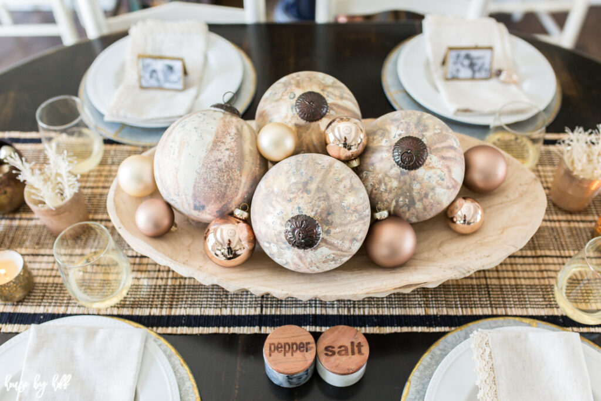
How far from the camera would you say the white linen napkin seen at 471,38 is, in centimeters? Roughly 127.9 cm from the viewpoint.
Compared with the point at 425,168, is the stacked plate seen at 427,98 closer to the camera? Write 1 for yes and 0 for no. 0
I'm trying to figure out if the point at 43,63 or the speckled glass ornament seen at 310,214 is closer to the camera. Which? Looks like the speckled glass ornament seen at 310,214.
If I drew a straight line from the speckled glass ornament seen at 310,214 to the stacked plate seen at 427,98, how long would it be, in centimeters? Close to 45.4 cm.
